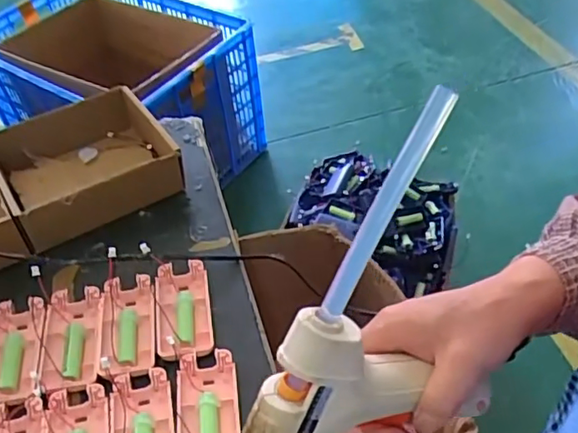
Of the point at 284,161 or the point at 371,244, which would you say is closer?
the point at 371,244

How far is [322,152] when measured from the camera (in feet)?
6.183

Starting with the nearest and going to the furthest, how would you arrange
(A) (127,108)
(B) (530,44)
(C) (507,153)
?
(A) (127,108), (C) (507,153), (B) (530,44)

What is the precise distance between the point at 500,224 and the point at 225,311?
4.172ft

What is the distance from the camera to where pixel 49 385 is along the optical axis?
0.438 metres

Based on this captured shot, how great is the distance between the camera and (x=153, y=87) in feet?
4.315

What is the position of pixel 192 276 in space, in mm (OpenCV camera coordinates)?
(-86, 53, 511)

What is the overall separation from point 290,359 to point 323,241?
1.592 ft

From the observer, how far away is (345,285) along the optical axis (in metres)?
0.298

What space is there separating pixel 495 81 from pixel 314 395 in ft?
6.529

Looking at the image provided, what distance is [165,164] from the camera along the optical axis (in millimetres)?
565

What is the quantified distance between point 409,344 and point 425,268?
72.0 cm

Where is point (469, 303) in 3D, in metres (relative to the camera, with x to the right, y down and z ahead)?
(0.104, 0.050, 0.334)

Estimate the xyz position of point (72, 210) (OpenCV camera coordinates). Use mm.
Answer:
(-200, -6, 527)

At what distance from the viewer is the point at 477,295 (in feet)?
1.112

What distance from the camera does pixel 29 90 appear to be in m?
1.459

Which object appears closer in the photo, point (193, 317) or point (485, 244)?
point (193, 317)

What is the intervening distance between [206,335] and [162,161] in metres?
0.187

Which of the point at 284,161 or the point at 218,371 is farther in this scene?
the point at 284,161

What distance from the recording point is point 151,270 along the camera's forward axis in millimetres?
507

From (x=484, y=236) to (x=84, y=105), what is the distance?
1.218 meters

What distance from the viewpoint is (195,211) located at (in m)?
0.586

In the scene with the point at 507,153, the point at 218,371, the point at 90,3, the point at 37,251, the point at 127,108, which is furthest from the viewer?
the point at 507,153
